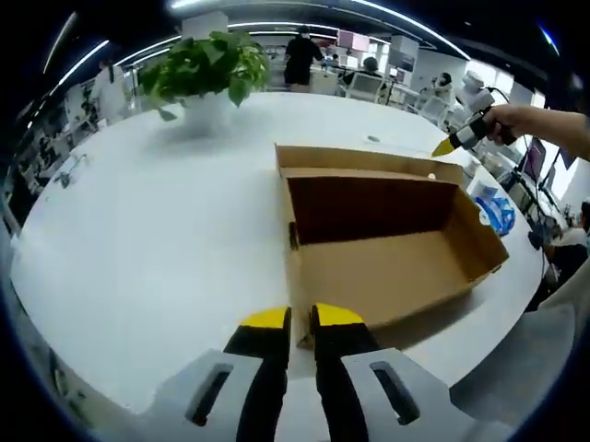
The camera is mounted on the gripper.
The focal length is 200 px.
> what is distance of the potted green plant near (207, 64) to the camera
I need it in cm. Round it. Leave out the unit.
28
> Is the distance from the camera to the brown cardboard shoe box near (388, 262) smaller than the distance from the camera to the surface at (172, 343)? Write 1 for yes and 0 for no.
0
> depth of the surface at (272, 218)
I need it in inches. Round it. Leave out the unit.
11
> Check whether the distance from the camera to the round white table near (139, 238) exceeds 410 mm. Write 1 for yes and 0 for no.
0
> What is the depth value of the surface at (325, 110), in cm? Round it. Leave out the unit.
68
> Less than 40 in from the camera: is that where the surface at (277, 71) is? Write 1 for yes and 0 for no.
0
